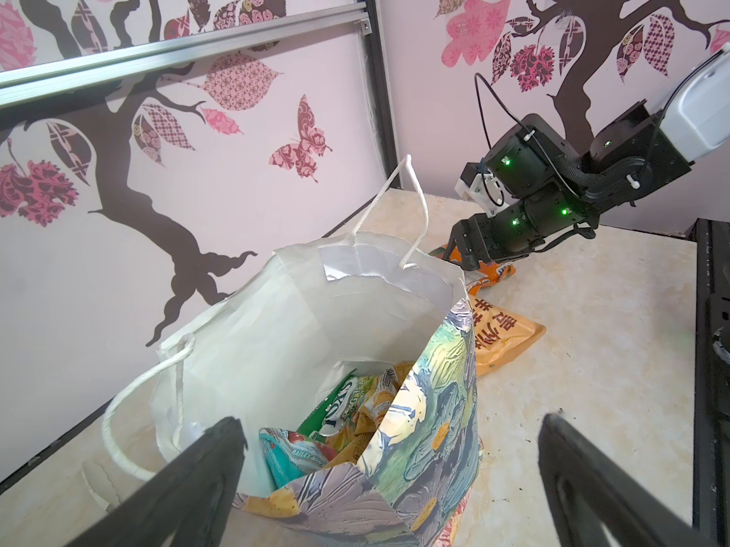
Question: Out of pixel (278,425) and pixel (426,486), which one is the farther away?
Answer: Pixel (278,425).

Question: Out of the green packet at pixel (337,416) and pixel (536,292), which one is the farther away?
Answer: Pixel (536,292).

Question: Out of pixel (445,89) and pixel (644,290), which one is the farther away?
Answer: Pixel (445,89).

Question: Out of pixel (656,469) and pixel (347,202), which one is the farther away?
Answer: Pixel (347,202).

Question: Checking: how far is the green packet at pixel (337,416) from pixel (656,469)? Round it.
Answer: ~0.35 m.

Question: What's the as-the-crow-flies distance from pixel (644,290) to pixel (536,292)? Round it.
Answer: ~0.16 m.

